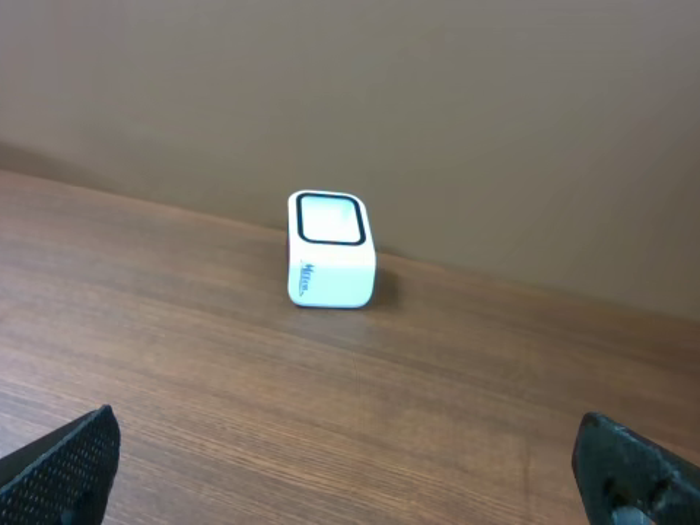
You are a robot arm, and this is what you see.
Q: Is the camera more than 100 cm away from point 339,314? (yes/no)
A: no
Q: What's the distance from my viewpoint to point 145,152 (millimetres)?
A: 665 mm
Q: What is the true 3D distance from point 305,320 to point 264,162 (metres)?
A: 0.259 m
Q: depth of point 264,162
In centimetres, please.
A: 62.9 cm
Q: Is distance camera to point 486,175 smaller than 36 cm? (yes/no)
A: no
